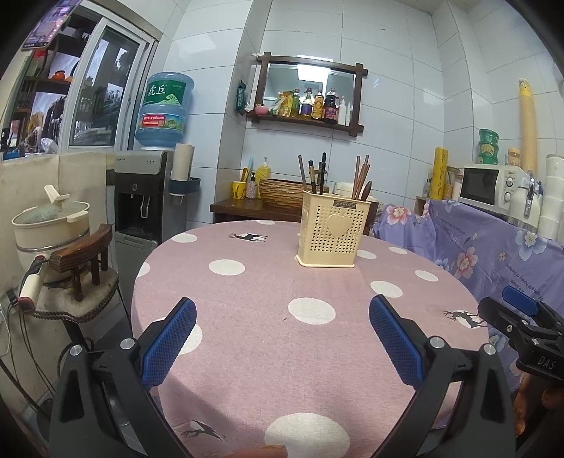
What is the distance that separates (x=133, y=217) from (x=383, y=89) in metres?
1.771

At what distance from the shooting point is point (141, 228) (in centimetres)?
89.4

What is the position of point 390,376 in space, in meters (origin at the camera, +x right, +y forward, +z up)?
(0.121, 0.183, -0.157)

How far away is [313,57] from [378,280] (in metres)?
1.562

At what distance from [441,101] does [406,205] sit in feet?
3.140

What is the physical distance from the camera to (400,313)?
1.024 ft

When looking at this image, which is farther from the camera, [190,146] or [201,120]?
[201,120]

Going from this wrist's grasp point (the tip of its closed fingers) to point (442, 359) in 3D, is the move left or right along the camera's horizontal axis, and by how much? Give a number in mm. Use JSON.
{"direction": "right", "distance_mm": 57}

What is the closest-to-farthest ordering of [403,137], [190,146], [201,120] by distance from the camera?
1. [190,146]
2. [201,120]
3. [403,137]

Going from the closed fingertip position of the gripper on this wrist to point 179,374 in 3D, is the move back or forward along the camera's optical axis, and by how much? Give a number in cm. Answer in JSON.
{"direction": "forward", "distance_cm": 3.2}

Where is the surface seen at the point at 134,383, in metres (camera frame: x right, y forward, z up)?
(-0.046, 0.044, -0.046)

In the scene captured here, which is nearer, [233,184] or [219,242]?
[219,242]

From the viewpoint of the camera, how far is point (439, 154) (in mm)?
1065

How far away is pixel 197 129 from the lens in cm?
99.4

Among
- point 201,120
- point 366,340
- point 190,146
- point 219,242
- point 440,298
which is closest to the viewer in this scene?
point 366,340

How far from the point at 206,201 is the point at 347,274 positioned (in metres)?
0.893

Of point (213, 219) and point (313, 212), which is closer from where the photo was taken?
point (313, 212)

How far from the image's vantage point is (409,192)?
4.459 ft

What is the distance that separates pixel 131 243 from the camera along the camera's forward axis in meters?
0.883

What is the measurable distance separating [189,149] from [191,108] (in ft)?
1.165

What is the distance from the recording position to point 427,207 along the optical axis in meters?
1.146

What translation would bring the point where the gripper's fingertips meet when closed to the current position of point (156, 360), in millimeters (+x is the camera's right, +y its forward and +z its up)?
(-49, -67, -14)

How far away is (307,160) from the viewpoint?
1378 millimetres

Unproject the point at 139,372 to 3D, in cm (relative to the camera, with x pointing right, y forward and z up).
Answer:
(-5.2, 5.3, -4.9)

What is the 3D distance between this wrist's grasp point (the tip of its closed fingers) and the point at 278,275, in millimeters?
280

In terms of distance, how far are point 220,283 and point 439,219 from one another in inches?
49.62

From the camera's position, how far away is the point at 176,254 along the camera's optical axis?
1.403ft
